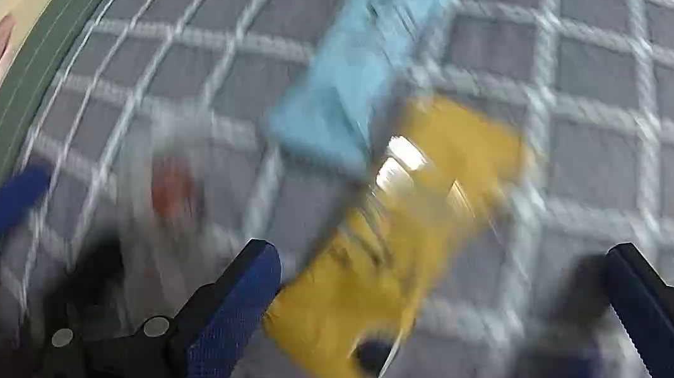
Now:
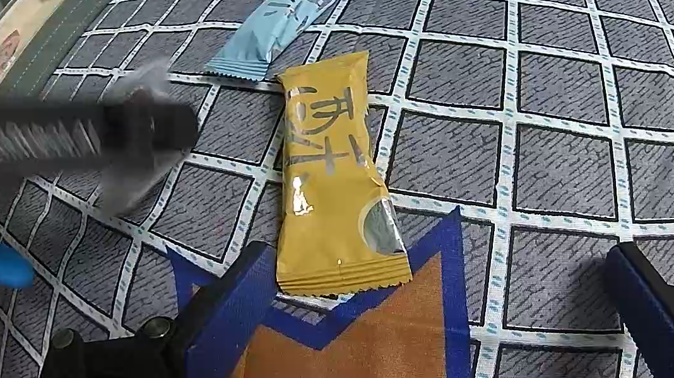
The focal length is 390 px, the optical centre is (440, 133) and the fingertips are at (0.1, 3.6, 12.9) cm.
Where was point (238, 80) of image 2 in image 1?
[319, 158]
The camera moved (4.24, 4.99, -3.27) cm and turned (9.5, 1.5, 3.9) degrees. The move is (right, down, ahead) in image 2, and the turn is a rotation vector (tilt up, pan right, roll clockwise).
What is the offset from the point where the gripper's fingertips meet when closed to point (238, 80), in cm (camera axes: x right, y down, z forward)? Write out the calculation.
Same point in image 1: (319, 158)
Lens distortion: large, but it mostly cancels out here
Without the rotation = (319, 158) rotated by (-9.5, -1.5, -3.9) degrees = (309, 234)
Shift in y = 234 - 80 = 154 px
Pixels from centre = 234 - 133 = 101 px
Depth = (focal length × move down - pixels from centre × move ahead) / shift = (390 × 4.99 - 101 × (-3.27)) / 154 = (1946.1 - (-330.27)) / 154 = 2276.37 / 154 = 14.8 cm
Right of the camera ≈ -8.6 cm
Down from the camera ≈ -2.3 cm
Offset = (right, down, depth) - fingertips = (-8.6, -2.3, 14.8) - (0.1, 3.6, 12.9) = (-8.7, -5.9, 1.9) cm
If I closed now, would that point be between the fingertips? no
